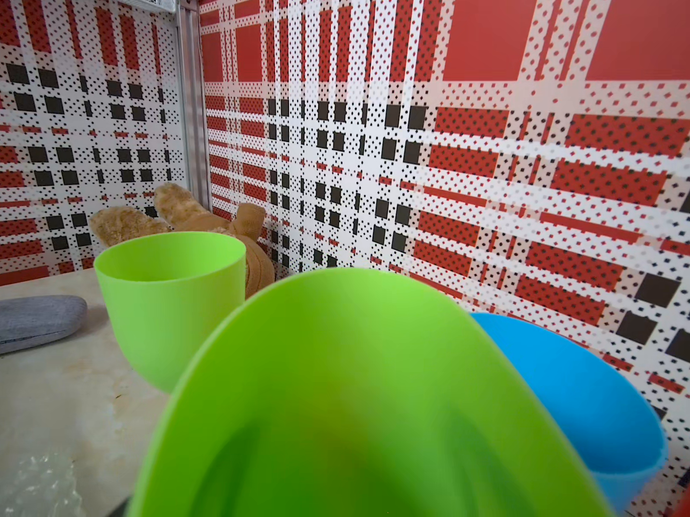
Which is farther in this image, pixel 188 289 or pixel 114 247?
pixel 114 247

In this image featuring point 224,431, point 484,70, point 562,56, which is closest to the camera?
point 224,431

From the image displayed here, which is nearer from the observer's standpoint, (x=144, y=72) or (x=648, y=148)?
(x=648, y=148)

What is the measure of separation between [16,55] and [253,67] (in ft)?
1.043

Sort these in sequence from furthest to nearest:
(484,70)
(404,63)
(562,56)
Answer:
(404,63) > (484,70) > (562,56)

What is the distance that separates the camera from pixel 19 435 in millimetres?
242

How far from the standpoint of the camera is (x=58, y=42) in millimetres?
420

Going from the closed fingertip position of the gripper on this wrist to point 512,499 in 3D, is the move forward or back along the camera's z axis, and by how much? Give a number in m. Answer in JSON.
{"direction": "back", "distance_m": 0.037}

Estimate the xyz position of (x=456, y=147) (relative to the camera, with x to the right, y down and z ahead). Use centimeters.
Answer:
(11.4, -10.5, 29.5)

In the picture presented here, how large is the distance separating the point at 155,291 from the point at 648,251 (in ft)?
1.120

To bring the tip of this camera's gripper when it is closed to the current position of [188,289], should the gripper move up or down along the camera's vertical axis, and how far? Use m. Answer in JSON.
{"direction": "up", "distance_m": 0.033}

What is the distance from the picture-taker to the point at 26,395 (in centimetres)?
27.4

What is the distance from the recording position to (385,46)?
1.032 ft

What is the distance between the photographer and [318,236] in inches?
18.37

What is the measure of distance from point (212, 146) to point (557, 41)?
1.885 feet

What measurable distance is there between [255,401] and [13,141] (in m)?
0.605

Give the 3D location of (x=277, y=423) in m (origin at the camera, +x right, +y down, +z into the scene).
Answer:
(-0.021, 0.047, 0.089)

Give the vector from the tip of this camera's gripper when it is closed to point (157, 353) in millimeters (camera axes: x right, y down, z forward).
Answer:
(-112, 3, 77)

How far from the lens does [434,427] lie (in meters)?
0.090

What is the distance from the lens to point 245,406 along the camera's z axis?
0.078 meters

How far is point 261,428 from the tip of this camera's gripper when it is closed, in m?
0.026

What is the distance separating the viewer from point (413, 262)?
0.364 meters

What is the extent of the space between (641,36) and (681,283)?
167mm

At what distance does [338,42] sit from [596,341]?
15.80 inches

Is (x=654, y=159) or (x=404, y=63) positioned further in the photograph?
(x=404, y=63)

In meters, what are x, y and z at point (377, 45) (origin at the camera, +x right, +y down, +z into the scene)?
(0.037, -0.221, 0.320)

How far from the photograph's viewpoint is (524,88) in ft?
0.808
